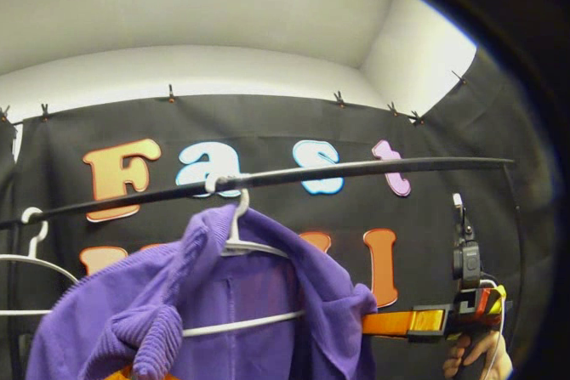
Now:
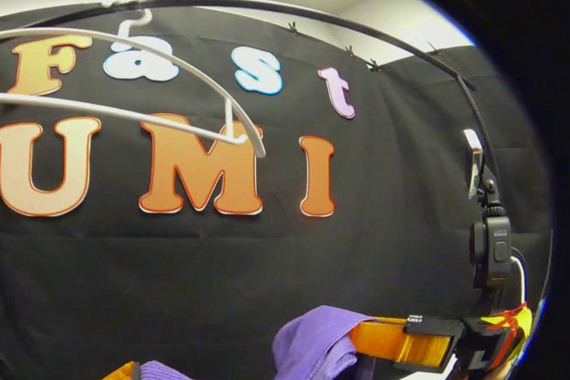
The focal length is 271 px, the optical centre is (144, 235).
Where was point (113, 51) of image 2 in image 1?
[182, 163]
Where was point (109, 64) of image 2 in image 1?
[181, 179]
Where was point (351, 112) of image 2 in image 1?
[407, 188]
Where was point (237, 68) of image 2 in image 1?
[301, 169]
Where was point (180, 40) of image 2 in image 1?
[243, 143]
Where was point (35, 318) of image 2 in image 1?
out of view
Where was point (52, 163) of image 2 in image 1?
hidden
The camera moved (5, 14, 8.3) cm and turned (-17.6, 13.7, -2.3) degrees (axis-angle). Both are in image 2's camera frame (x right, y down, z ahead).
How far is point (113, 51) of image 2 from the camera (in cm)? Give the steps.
Same point in image 1: (182, 163)
Lens distortion: too large to triangulate
Depth ≈ 65.8 cm
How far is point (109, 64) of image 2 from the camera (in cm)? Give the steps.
Same point in image 1: (181, 179)
Lens distortion: too large to triangulate
Depth ≈ 65.9 cm
